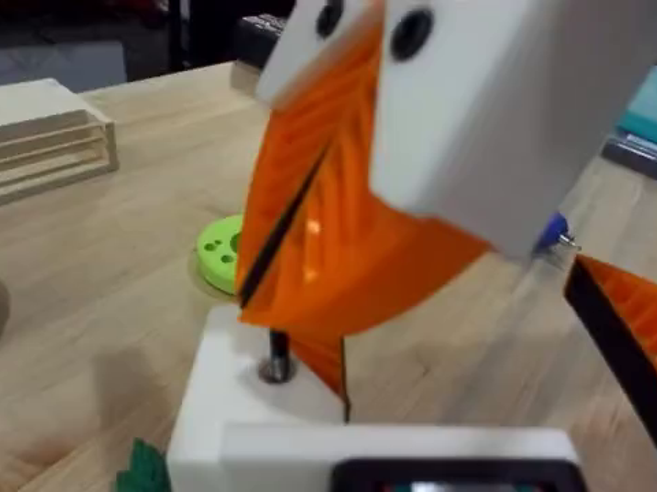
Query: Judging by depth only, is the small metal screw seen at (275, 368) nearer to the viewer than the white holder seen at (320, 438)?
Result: no
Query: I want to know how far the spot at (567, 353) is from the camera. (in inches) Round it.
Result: around 16 in
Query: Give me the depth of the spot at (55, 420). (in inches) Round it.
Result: around 11 in
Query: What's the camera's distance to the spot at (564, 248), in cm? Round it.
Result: around 52 cm
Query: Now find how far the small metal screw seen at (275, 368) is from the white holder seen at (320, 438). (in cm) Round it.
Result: around 4 cm
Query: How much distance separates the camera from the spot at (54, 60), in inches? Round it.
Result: around 54 in
